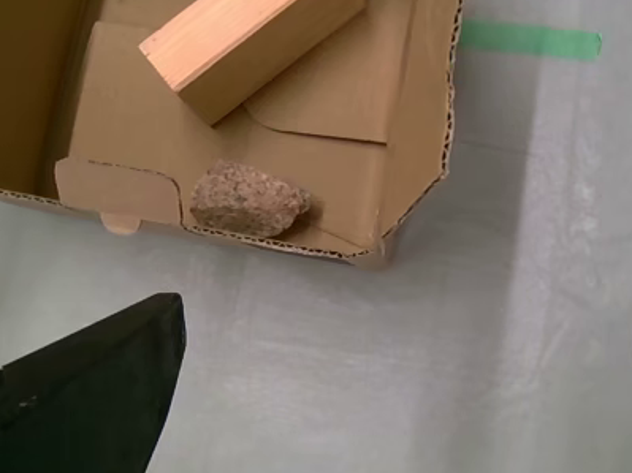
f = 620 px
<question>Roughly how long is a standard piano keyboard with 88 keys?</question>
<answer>It's about 1.2 metres long.</answer>
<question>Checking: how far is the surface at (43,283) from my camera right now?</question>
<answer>40.3 cm</answer>
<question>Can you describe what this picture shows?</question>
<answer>An open cardboard box holding a piece of wood and a rough stone sits on a grey surface, with a strip of green tape nearby and a dark gripper part at the lower left.</answer>
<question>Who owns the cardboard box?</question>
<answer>I can't tell from the photo who owns it.</answer>
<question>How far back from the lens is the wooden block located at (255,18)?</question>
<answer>32.9 cm</answer>
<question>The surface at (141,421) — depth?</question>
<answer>9.3 cm</answer>
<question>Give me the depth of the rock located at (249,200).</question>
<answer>35.5 cm</answer>
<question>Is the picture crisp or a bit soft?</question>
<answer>It's a bit soft, with fine details slightly blurred.</answer>
